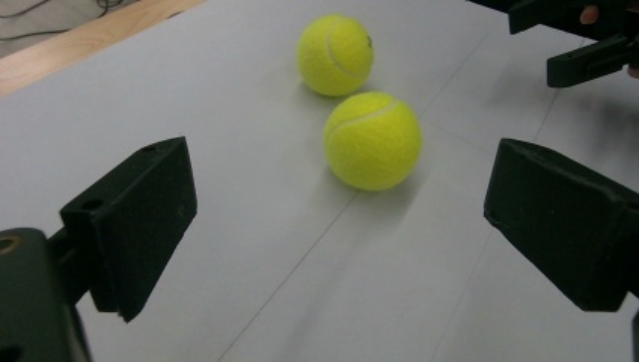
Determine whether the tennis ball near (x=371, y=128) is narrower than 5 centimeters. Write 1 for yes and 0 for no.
0

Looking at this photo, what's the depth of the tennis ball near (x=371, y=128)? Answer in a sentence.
From where the picture was taken, the tennis ball near (x=371, y=128) is about 19.6 centimeters away.

